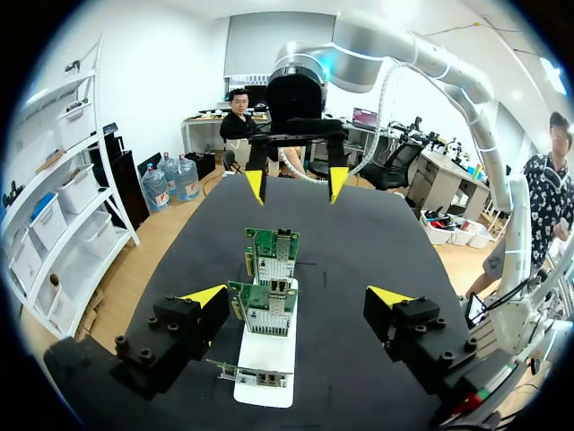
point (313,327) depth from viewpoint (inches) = 10.6
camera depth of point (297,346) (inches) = 9.5
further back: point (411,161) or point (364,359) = point (411,161)
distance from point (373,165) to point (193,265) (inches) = 69.3
